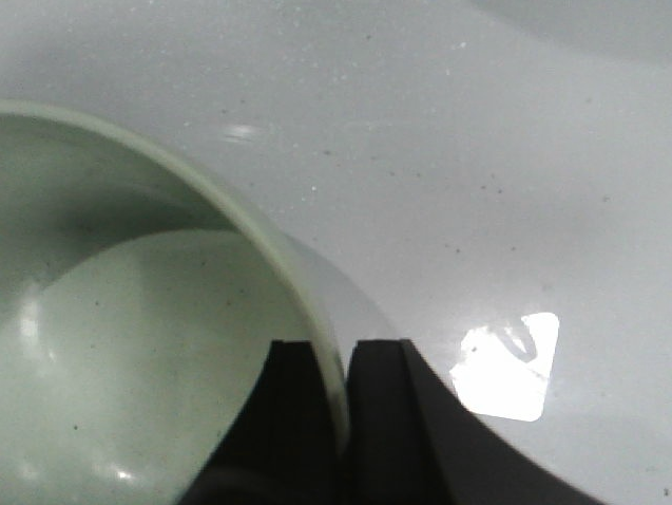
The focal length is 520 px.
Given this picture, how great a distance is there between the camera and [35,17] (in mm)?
159

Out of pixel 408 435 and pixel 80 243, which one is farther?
pixel 80 243

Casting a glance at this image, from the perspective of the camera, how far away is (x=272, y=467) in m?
0.074

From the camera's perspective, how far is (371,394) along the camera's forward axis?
94mm

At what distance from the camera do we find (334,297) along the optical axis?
16.6cm

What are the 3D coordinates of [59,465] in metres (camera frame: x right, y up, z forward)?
(-0.079, -0.061, 0.152)

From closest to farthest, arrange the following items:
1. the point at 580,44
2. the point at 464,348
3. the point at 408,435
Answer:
the point at 408,435 < the point at 580,44 < the point at 464,348

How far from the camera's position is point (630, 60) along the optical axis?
14.1 centimetres

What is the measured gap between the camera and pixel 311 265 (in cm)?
16.4

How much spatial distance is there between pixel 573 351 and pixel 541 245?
0.112ft

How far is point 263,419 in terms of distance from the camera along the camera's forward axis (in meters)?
0.084

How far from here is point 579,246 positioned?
15.3 centimetres

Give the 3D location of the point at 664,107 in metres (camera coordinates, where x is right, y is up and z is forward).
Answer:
(0.089, 0.040, 0.142)

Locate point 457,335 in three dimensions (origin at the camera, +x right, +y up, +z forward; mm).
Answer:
(38, -26, 163)

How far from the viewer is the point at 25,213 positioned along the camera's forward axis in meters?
0.143

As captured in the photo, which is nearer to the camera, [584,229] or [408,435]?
[408,435]

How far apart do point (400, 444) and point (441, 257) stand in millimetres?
85

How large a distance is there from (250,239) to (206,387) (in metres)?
0.047

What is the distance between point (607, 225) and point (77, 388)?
6.39 inches

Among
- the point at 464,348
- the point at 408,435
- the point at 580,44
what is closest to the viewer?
the point at 408,435

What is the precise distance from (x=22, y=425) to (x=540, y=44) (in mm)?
182

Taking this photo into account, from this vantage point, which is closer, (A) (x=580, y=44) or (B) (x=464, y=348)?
(A) (x=580, y=44)

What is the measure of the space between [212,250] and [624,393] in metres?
0.131
